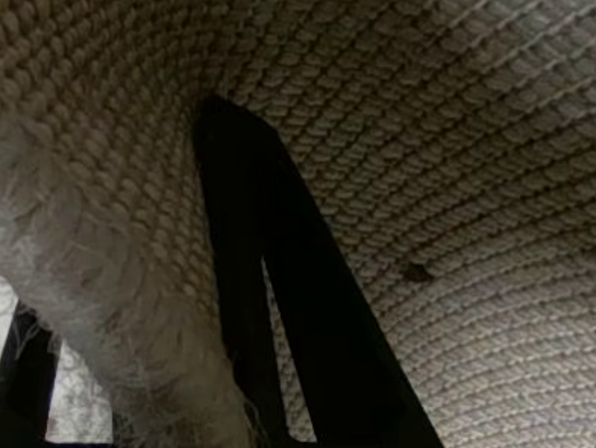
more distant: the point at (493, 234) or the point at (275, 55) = the point at (493, 234)
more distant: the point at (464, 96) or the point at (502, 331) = the point at (502, 331)
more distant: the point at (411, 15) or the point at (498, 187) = the point at (498, 187)
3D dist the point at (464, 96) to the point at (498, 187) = 2 centimeters
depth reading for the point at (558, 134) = 16 centimeters
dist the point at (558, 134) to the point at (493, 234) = 3 centimeters
